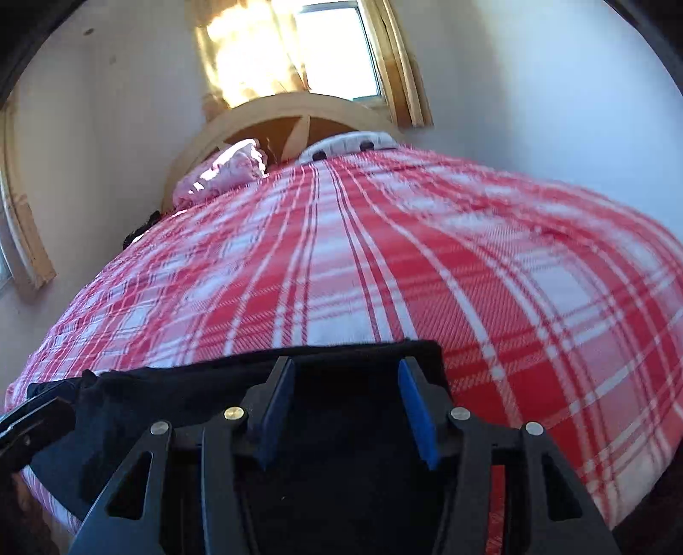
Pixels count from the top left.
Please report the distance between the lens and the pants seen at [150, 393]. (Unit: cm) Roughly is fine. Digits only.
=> 12
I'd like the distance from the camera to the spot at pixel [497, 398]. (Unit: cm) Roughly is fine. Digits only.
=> 12
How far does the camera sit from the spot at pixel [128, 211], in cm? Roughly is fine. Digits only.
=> 154
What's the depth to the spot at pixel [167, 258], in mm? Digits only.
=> 489
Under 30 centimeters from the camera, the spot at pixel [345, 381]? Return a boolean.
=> true
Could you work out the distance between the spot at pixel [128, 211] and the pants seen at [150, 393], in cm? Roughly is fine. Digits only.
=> 230
